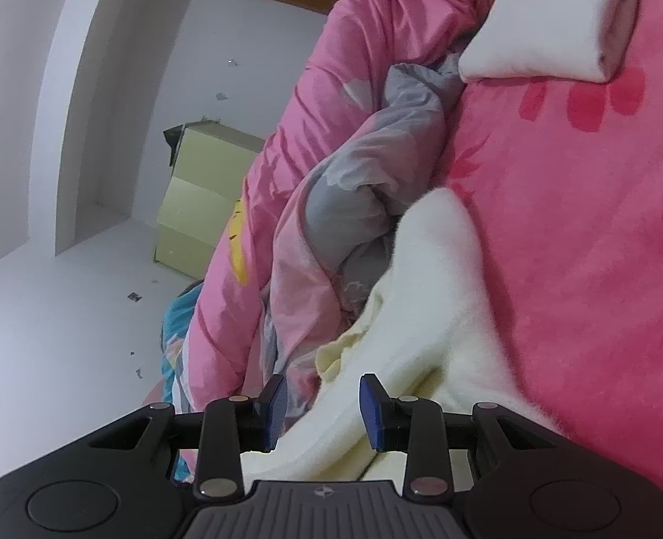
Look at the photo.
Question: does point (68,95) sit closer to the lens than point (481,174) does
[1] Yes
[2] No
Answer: 2

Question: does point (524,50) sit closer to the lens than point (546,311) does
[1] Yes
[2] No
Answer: 2

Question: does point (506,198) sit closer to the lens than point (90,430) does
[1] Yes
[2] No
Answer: 1

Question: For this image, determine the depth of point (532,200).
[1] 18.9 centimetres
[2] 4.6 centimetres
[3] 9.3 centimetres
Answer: 1

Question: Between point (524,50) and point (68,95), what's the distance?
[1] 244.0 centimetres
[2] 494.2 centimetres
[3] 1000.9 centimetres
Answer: 1

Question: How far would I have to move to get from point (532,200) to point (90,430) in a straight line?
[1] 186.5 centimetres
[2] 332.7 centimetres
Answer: 1

